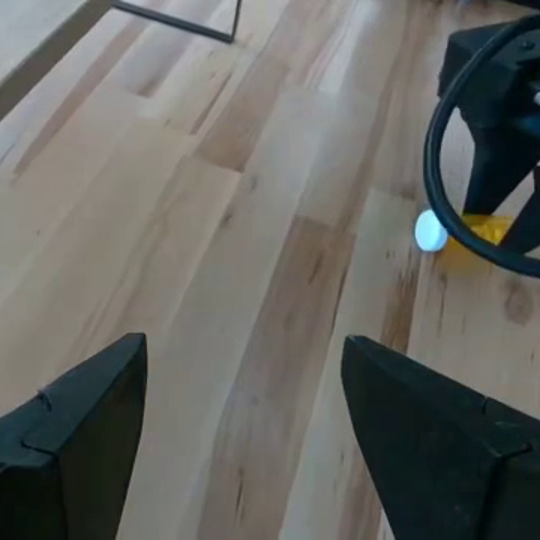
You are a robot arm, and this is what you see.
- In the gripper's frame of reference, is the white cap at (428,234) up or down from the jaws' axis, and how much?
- Down 30 millimetres
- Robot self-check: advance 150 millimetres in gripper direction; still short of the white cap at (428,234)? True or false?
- True
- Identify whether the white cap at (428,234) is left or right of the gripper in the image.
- Right
